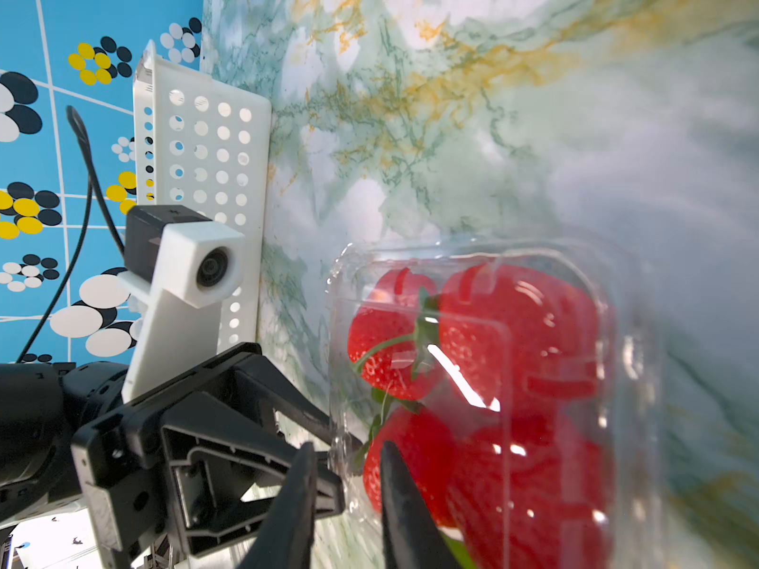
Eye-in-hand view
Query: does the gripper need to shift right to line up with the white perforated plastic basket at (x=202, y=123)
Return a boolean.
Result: False
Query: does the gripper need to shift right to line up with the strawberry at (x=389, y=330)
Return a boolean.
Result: True
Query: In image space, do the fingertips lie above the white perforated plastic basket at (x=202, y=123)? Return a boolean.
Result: False.
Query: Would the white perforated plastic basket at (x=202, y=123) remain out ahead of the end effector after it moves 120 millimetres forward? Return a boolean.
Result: True
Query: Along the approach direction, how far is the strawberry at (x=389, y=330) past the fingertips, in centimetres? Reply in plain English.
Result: Along where the gripper points, the separation between its tips and the strawberry at (x=389, y=330) is 2.6 centimetres.
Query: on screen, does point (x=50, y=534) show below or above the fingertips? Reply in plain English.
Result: In the frame, point (x=50, y=534) is below the fingertips.
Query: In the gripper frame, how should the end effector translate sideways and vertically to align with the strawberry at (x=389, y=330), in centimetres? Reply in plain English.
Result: To line the gripper up with the strawberry at (x=389, y=330) in its own frame, it should move 1.6 centimetres to the right and 2.6 centimetres up.
